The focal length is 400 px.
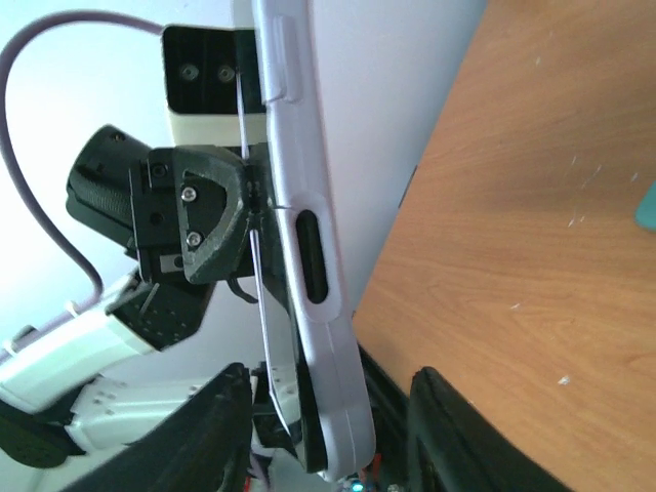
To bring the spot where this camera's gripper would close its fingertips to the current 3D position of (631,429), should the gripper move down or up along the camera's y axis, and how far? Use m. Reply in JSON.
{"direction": "down", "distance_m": 0.073}

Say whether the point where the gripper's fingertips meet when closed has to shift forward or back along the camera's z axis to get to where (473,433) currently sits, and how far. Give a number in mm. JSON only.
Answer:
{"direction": "back", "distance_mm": 33}

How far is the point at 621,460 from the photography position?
0.225 m

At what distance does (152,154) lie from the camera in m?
0.195

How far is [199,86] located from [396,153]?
23.34 inches

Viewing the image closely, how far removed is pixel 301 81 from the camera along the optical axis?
81 millimetres

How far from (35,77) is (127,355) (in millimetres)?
521

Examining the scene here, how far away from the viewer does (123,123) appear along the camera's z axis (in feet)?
2.113

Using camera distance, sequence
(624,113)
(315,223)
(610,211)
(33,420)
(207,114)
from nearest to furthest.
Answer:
(315,223) → (207,114) → (610,211) → (624,113) → (33,420)

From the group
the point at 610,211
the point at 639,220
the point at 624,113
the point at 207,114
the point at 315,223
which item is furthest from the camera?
the point at 624,113

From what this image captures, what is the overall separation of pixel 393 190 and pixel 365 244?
115 mm

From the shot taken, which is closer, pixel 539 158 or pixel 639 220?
pixel 639 220

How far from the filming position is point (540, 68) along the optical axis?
0.456 m

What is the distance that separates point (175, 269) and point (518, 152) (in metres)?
0.381

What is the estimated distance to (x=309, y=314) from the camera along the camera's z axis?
82 mm

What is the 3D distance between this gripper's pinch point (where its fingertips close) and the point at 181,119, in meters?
0.164

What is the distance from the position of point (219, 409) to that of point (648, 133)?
0.355 meters

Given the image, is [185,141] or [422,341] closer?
[185,141]

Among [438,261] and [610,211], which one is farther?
[438,261]

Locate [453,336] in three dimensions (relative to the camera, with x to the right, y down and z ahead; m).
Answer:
(0.129, 0.095, 0.410)

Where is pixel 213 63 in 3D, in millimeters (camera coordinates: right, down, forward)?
(-57, -91, 199)

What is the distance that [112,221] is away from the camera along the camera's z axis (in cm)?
27.3

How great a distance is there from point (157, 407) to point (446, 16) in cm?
79.3

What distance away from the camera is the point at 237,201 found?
141 millimetres

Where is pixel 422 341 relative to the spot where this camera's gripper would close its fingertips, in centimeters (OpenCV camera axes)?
(10.7, 7.9, 36.2)

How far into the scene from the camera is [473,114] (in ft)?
1.864

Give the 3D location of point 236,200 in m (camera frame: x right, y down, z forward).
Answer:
(-0.032, -0.015, 0.141)
